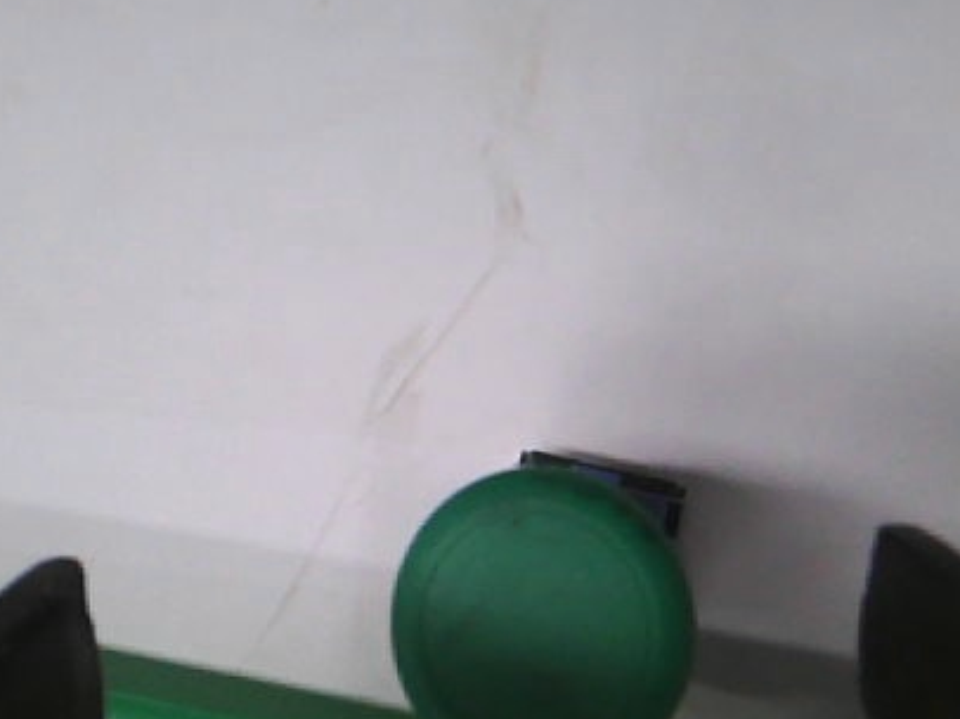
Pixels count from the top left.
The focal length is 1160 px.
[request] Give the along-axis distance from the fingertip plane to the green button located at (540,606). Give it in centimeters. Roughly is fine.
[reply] 3 cm
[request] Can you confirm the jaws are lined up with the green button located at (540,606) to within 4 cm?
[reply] yes
